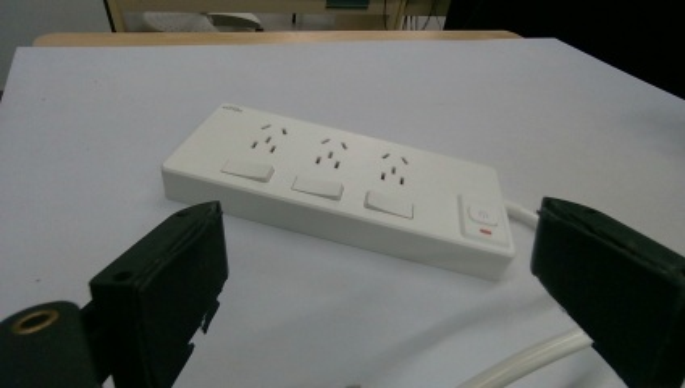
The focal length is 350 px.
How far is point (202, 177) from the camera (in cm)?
20.2
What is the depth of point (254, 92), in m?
0.33
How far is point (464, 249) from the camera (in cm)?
19.9
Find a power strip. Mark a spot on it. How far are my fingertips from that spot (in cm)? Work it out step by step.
Where the fingertips would meet: at (374, 214), depth ≈ 11.2 cm
Power strip: at (348, 181), depth ≈ 22.0 cm
Ahead = object depth - fingertip depth = 22.0 - 11.2 = 10.8 cm
Right of the fingertips ≈ -0.6 cm
Down from the fingertips ≈ -1.4 cm
Total distance = √(ahead² + right² + down²) = √(10.8² + (-0.6)² + (-1.4)²) = 10.9 cm
